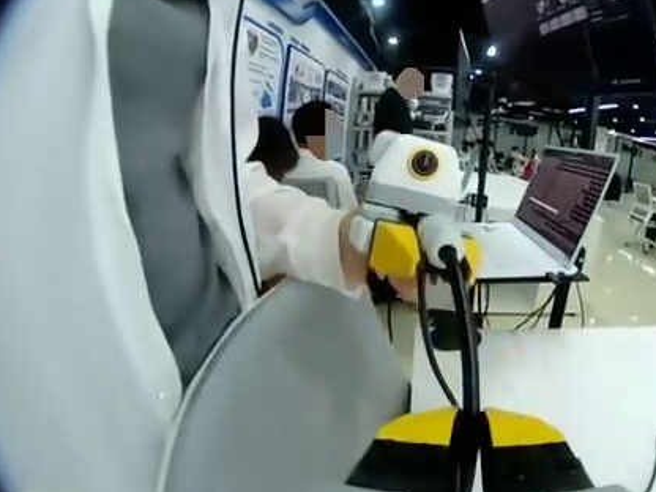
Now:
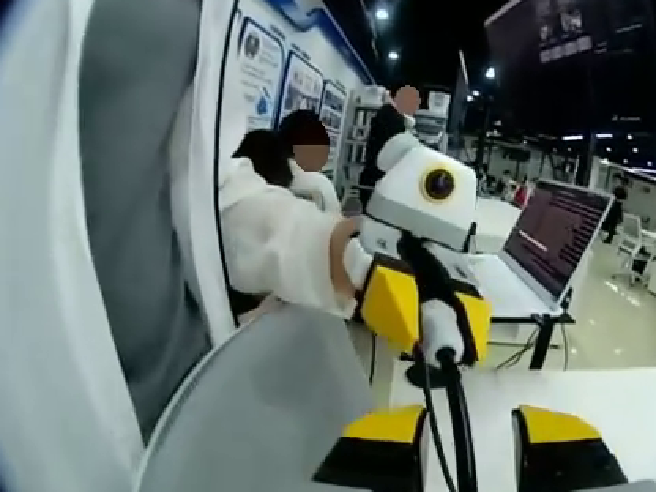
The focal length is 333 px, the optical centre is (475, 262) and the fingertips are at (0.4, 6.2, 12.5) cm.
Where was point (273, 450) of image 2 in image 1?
[301, 414]
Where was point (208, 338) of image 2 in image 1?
[238, 305]
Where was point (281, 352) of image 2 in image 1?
[304, 319]
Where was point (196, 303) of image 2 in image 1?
[225, 275]
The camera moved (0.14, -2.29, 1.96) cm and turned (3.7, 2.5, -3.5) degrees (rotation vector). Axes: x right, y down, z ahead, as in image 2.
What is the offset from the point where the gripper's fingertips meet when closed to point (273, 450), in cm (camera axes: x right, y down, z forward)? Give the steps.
Match in image 1: (301, 414)
Lens distortion: too large to triangulate
Estimated depth ≈ 22.5 cm
Right of the camera ≈ -18.3 cm
Down from the camera ≈ 17.1 cm
From the fingertips = (right, down, depth) − fingertips = (-18.3, 17.1, 22.5) − (0.4, 6.2, 12.5) = (-18.7, 10.9, 10.0) cm
Would closing now pinch that exact spot? no
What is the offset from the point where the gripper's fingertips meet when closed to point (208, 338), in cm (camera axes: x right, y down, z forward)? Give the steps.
Match in image 1: (238, 305)
Lens distortion: too large to triangulate
Estimated depth ≈ 21.3 cm
Right of the camera ≈ -22.9 cm
Down from the camera ≈ 6.6 cm
From the fingertips = (right, down, depth) − fingertips = (-22.9, 6.6, 21.3) − (0.4, 6.2, 12.5) = (-23.3, 0.4, 8.8) cm
Would closing now pinch that exact spot? no
